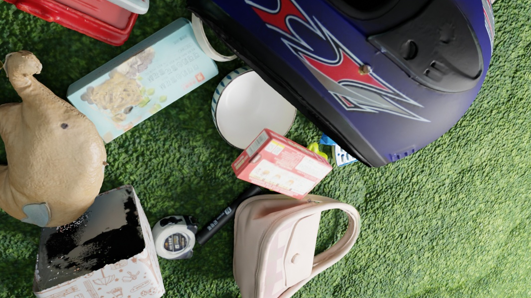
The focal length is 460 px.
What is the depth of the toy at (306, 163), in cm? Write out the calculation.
Opposite edges: (272, 153), (325, 153)
Actual span ≈ 8.6 cm
Span in the image = 325 - 272 = 53 px
Distance from the camera = focal length · actual span / span in the image = 460 · 8.6 / 53 = 74.6 cm
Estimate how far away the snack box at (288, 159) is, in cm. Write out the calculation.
Opposite edges: (244, 149), (316, 185)
Actual span ≈ 11.6 cm
Span in the image = √((316 - 244)² + (185 - 149)²) = 80 px
Distance from the camera = focal length · actual span / span in the image = 460 · 11.6 / 80 = 66.7 cm
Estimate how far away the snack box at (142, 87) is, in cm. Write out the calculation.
Opposite edges: (72, 104), (193, 30)
Actual span ≈ 17.9 cm
Span in the image = √((193 - 72)² + (104 - 30)²) = 142 px
Distance from the camera = focal length · actual span / span in the image = 460 · 17.9 / 142 = 58.0 cm
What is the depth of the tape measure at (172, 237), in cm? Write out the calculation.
Opposite edges: (151, 230), (197, 230)
Actual span ≈ 7.0 cm
Span in the image = 197 - 151 = 46 px
Distance from the camera = focal length · actual span / span in the image = 460 · 7.0 / 46 = 70.0 cm
